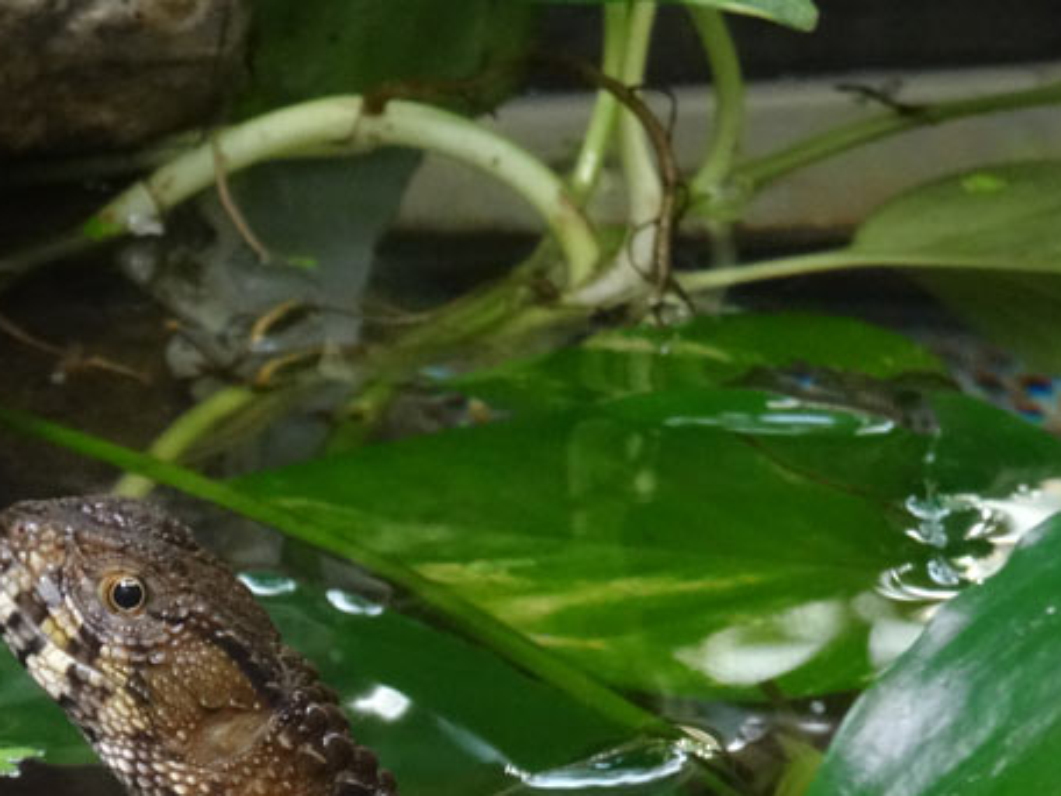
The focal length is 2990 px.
camera depth of the plant stem seen at (x=354, y=136): 0.65 meters.
